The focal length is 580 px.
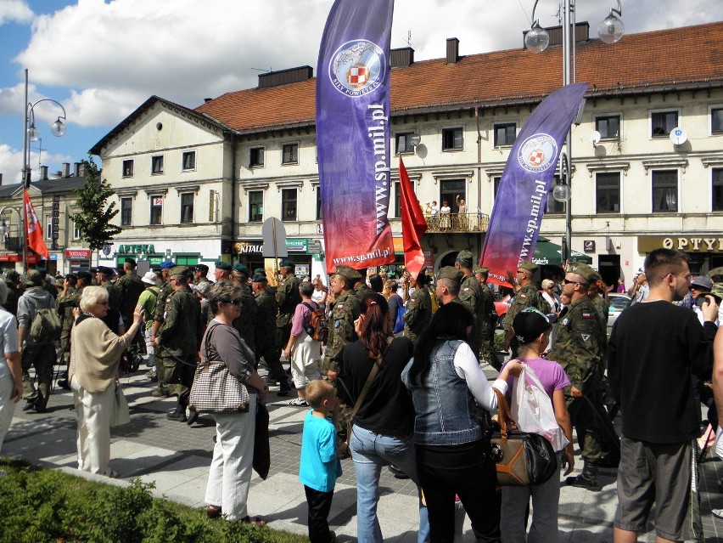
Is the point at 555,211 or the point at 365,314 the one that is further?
the point at 555,211

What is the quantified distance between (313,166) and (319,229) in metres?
3.86

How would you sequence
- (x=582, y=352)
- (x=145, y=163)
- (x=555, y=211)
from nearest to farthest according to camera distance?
(x=582, y=352), (x=555, y=211), (x=145, y=163)

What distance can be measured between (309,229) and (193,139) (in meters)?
10.6

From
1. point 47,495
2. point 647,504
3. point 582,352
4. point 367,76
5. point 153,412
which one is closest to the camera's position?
point 647,504

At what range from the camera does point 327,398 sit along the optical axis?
157 inches

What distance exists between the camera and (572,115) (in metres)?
9.80

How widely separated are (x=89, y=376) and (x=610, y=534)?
473 centimetres

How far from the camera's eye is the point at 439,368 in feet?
11.2

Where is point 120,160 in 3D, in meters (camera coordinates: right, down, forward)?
(-17.55, -8.08, 42.12)

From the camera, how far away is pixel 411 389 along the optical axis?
3.58 metres

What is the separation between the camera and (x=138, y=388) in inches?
402

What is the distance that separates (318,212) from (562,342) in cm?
3099

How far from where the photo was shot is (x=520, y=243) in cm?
948

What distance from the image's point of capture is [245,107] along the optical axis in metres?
41.4

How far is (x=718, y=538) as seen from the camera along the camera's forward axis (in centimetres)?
437

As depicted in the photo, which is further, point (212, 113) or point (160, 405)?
point (212, 113)

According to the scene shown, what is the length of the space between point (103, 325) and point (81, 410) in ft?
2.77

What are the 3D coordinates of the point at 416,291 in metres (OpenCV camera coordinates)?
(0.77, 0.28, 8.18)

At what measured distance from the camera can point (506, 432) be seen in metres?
3.46

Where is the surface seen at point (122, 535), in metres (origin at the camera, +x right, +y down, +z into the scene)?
(-1.57, 1.74, 3.81)

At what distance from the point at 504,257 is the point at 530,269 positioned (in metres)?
1.23

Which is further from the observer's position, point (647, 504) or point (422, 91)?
point (422, 91)
